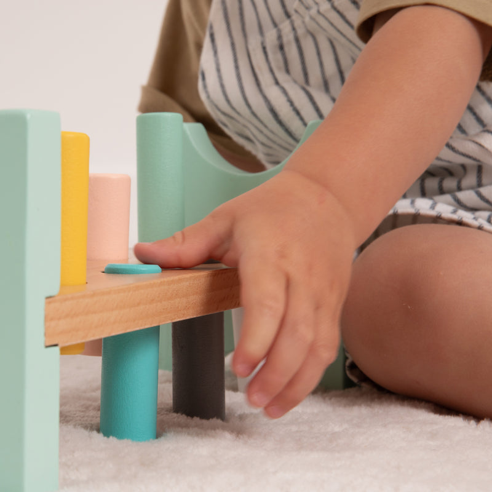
depth to the yellow peg at (74,214): 378 millimetres
the mint green side panel at (160,190) span: 131 millimetres
the mint green side panel at (160,190) depth (from camera): 502 millimetres
